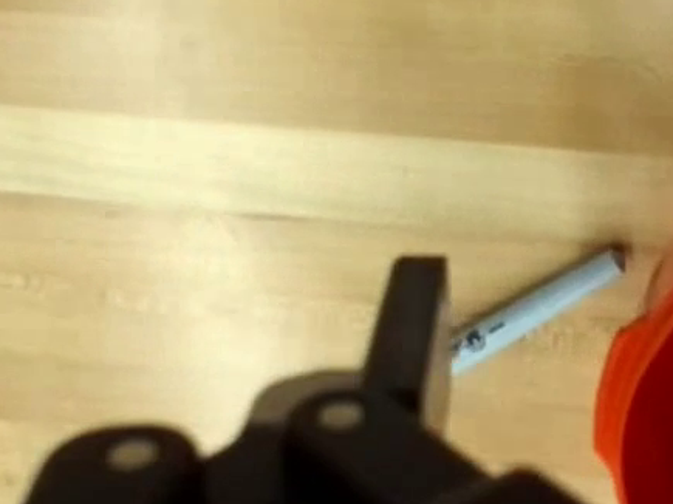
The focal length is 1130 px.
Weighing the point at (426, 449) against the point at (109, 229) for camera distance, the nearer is the point at (426, 449).
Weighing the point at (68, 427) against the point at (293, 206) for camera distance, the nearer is the point at (293, 206).
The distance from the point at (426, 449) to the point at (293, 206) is 21 centimeters.
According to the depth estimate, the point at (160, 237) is 33 centimeters from the camera.
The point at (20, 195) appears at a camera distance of 34 centimeters.
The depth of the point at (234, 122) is 31 centimeters.
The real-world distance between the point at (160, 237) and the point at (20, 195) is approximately 4 centimeters.
